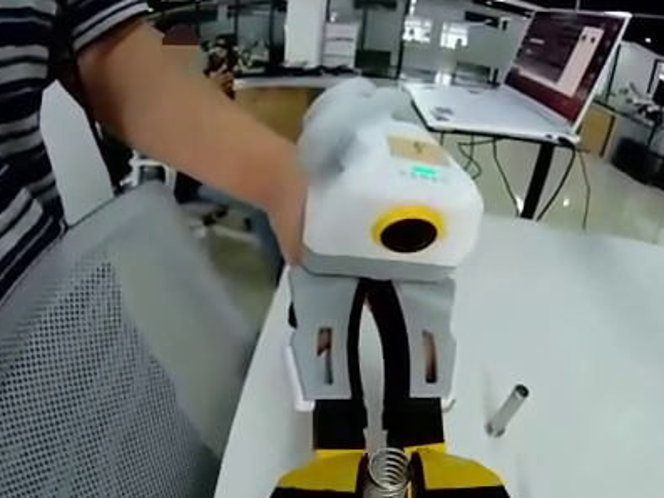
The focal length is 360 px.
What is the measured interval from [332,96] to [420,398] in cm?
13.8

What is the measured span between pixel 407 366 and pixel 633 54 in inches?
242.94

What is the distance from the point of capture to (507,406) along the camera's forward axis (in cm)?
20.6

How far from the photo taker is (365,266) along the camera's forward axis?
0.156 metres

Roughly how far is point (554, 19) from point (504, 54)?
4.862 meters

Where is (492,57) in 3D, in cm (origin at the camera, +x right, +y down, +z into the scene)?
(221.4, -293.0, 429.3)

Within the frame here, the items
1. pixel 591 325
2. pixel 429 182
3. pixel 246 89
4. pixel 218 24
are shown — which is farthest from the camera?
pixel 218 24

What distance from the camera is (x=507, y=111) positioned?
552 mm

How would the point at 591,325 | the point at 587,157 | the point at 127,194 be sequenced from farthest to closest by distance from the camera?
the point at 587,157 > the point at 591,325 > the point at 127,194

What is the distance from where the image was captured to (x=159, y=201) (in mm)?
246

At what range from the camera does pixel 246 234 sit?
1718 millimetres

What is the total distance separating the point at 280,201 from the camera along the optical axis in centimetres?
21.2

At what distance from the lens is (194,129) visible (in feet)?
0.724

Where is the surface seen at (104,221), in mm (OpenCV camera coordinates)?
(-152, -24, 200)

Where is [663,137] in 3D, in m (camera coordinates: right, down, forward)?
(4.169, -1.704, 2.922)

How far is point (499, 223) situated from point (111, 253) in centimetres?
51.0

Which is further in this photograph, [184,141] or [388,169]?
[184,141]

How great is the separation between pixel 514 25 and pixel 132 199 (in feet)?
18.450

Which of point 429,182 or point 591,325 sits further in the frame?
point 591,325

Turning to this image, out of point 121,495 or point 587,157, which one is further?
point 587,157

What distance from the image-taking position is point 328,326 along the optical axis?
15.6cm

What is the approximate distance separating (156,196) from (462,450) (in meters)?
0.299

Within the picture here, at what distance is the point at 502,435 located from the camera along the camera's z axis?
0.740ft
